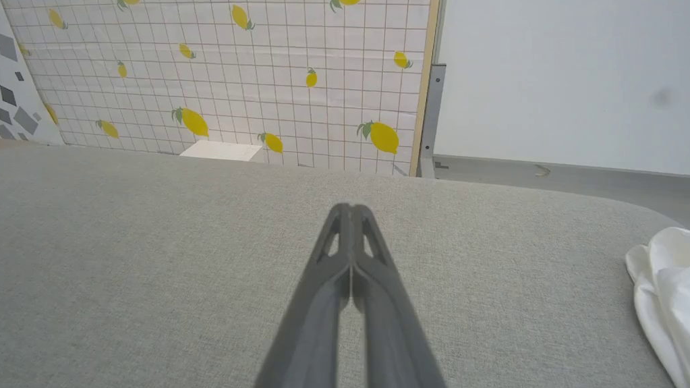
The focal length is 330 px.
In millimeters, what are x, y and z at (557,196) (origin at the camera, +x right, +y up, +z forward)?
(267, -3, 420)

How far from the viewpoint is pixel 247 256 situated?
1.004 feet

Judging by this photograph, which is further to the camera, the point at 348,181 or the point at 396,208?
the point at 348,181

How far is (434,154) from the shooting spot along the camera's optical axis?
1125mm

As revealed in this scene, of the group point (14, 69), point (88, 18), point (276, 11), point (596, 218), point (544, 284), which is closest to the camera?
point (544, 284)

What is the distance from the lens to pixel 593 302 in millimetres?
268

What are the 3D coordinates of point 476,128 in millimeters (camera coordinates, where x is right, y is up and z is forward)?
(415, 206, 1049)

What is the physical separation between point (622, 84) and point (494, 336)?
102.3 cm

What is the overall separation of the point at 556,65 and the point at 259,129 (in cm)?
86.5

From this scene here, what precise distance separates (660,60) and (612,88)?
12.5 centimetres

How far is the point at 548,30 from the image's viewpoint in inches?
34.17

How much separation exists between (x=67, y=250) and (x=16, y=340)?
0.317ft

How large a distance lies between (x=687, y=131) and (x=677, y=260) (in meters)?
1.023

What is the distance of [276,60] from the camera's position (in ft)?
2.867

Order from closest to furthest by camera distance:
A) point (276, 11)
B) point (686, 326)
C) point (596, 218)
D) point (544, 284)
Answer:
point (686, 326), point (544, 284), point (596, 218), point (276, 11)

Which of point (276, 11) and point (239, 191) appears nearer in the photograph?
point (239, 191)

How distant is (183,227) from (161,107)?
2.789 ft

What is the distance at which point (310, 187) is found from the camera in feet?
1.362

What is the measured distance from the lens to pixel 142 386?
21.1 cm

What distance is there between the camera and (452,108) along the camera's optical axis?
1.029 meters

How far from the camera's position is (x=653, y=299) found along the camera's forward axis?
0.858ft

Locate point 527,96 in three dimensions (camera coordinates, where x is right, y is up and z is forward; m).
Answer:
(0.535, 0.286, 0.969)

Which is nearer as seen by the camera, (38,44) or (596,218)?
(596,218)
